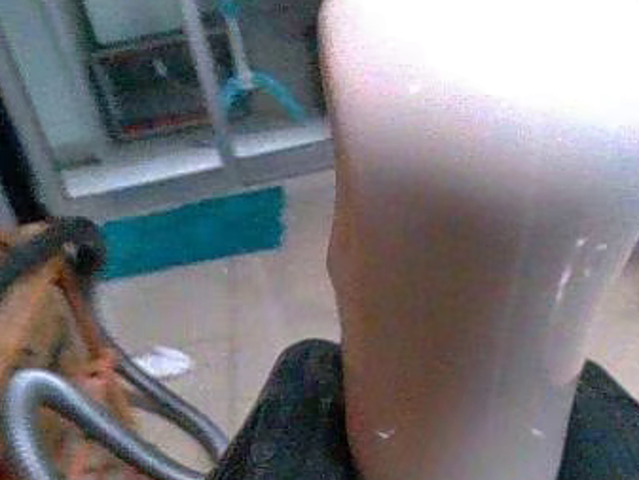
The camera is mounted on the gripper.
Query: Distance from camera to the spot at pixel 181,479 minus distance to the spot at pixel 438,395: what is it (cm)?
Result: The spot at pixel 181,479 sits 85.9 cm further back.
Query: Distance from camera to the spot at pixel 154,391 minus distance to the spot at pixel 48,264: what is it (cm)?
Result: The spot at pixel 154,391 sits 31.5 cm further back.
Query: Distance from camera to the spot at pixel 57,441 minus distance to the spot at pixel 630,416: what is it (cm)?
Result: The spot at pixel 57,441 sits 78.1 cm further back.
Query: Compute the depth of the spot at pixel 564,384 in camera coordinates. Measure in cm.
Result: Roughly 6.0 cm from the viewpoint.
Query: I want to know how far the spot at pixel 181,479 is from the spot at pixel 438,395. Measure in cm.
Result: 92.1 cm
